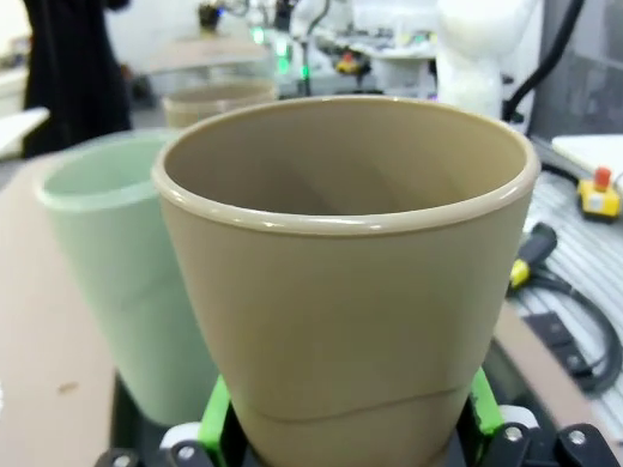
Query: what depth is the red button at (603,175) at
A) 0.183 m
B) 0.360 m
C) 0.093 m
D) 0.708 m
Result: D
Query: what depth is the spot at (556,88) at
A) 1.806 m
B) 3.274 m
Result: B
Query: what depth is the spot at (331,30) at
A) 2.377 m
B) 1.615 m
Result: A
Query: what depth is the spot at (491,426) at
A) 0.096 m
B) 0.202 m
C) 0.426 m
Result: A
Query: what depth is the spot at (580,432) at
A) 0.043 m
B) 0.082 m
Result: B
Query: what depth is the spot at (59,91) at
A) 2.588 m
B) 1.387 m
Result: B
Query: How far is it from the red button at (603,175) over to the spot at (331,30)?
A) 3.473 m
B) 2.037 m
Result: B
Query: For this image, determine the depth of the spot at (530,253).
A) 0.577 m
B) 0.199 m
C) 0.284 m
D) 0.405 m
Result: A
